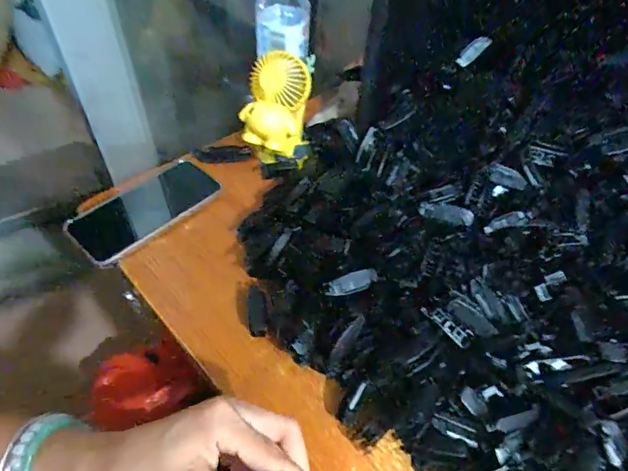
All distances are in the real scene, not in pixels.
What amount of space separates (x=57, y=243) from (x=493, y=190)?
120.9 cm

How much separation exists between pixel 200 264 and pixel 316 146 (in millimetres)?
218

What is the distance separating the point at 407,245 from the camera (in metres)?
0.38

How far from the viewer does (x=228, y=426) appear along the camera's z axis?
244 mm

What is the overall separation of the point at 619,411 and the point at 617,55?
0.38 metres

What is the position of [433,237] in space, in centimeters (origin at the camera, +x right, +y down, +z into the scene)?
(11.1, 0.2, 38.8)

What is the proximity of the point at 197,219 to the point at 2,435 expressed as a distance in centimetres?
25.9

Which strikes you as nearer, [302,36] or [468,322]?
[468,322]

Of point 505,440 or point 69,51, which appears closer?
point 505,440

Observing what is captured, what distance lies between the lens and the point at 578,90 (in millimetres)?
474

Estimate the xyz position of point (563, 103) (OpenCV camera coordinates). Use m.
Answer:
(0.285, -0.152, 0.478)

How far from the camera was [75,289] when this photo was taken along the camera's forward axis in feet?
3.95

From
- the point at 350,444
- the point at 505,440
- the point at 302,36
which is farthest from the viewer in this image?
the point at 302,36

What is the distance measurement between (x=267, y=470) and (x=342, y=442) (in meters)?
0.11

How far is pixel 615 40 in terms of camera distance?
0.45m

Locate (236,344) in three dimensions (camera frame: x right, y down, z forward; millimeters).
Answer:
(-75, 106, 401)

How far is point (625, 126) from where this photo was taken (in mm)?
466

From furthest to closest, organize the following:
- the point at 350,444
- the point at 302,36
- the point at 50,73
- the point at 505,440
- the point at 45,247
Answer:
the point at 50,73 → the point at 45,247 → the point at 302,36 → the point at 350,444 → the point at 505,440

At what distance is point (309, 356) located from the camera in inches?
14.64

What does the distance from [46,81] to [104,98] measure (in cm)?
142.1

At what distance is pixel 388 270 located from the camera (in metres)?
0.37

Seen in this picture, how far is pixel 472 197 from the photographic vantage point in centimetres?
44.0

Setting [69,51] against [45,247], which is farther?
[45,247]
